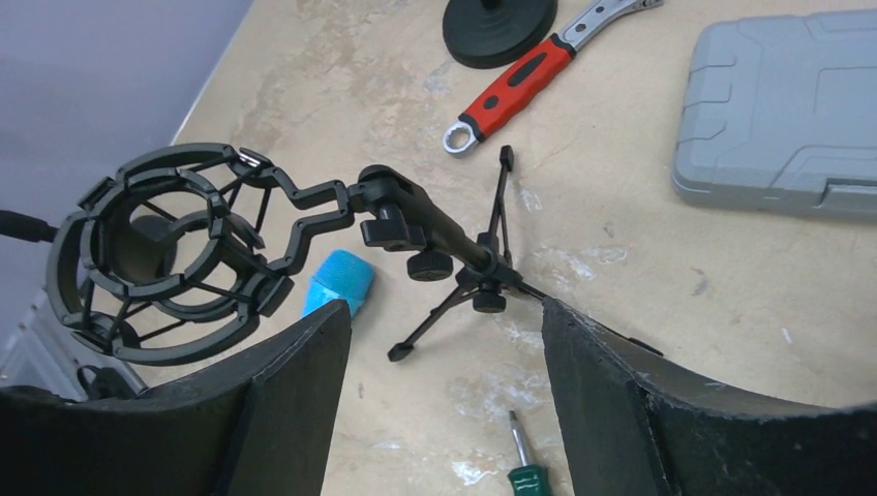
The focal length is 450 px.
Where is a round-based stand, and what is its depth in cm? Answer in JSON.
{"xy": [491, 28], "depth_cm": 40.4}
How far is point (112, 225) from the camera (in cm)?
16.9
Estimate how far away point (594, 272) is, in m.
0.326
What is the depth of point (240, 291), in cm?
16.8
